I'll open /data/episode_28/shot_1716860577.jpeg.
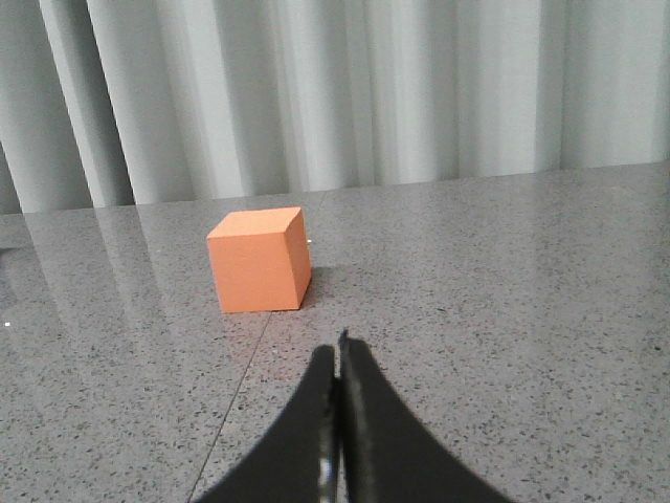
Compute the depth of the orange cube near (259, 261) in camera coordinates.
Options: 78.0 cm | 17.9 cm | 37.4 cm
37.4 cm
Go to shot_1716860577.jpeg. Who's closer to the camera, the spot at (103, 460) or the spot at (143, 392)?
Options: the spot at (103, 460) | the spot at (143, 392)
the spot at (103, 460)
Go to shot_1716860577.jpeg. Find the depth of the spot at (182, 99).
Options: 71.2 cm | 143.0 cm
71.2 cm
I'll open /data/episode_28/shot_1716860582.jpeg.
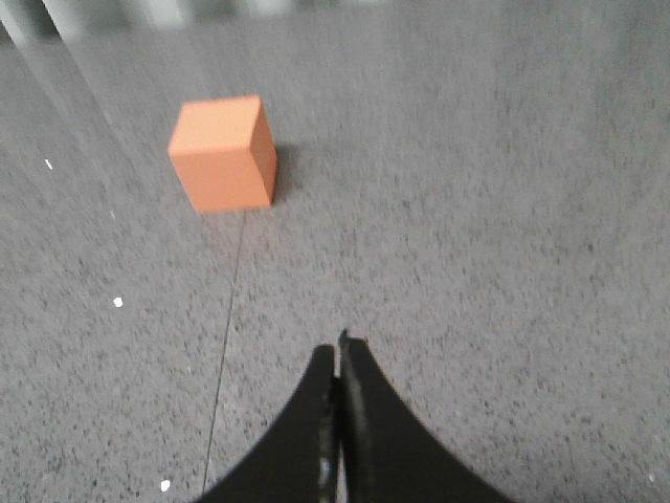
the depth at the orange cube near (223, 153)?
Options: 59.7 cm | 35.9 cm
35.9 cm
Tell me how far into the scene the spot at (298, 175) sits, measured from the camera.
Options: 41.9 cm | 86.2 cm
41.9 cm
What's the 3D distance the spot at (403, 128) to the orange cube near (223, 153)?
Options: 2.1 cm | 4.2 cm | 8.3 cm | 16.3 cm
16.3 cm
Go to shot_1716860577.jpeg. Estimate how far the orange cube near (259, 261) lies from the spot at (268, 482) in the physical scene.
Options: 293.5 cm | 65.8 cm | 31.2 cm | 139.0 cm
31.2 cm
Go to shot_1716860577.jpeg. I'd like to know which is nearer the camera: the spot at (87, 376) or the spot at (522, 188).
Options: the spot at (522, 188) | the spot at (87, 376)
the spot at (87, 376)
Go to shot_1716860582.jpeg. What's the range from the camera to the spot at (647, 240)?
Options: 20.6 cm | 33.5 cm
33.5 cm
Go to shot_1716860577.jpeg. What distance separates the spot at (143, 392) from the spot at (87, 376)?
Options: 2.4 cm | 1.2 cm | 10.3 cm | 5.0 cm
5.0 cm
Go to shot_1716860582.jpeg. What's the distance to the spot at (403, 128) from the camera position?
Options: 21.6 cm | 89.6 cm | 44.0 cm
44.0 cm
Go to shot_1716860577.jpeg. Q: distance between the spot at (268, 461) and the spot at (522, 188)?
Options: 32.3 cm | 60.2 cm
60.2 cm
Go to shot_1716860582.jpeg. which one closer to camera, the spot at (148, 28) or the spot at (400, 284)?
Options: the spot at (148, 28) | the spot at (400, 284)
the spot at (400, 284)
